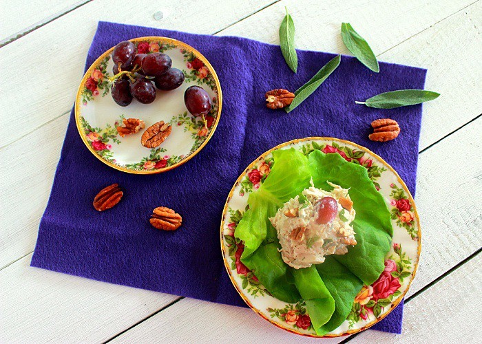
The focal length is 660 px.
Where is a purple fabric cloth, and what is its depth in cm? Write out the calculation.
Location: (213, 168)
Edges: (31, 264), (422, 69)
Size in the image = √((422 - 31)² + (264 - 69)²) = 437 px
Actual size ≈ 39.2 cm
Distance from the camera = focal length · actual size / size in the image = 660 · 39.2 / 437 = 59.2 cm
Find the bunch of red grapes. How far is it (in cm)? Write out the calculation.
Location: (149, 73)
Edges: (113, 63), (210, 103)
Size in the image = √((210 - 113)² + (103 - 63)²) = 105 px
Actual size ≈ 9.0 cm
Distance from the camera = focal length · actual size / size in the image = 660 · 9.0 / 105 = 56.6 cm
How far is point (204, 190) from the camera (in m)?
0.591
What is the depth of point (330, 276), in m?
0.538
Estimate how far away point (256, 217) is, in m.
0.548
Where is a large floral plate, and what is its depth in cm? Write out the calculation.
Location: (368, 294)
Edges: (221, 245), (419, 241)
Size in the image = √((419 - 221)² + (245 - 241)²) = 198 px
Actual size ≈ 16.3 cm
Distance from the camera = focal length · actual size / size in the image = 660 · 16.3 / 198 = 54.3 cm
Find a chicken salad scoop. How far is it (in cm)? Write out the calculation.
Location: (315, 226)
Edges: (281, 255), (349, 196)
Size in the image = √((349 - 281)² + (255 - 196)²) = 90 px
Actual size ≈ 7.1 cm
Distance from the camera = focal length · actual size / size in the image = 660 · 7.1 / 90 = 52.1 cm
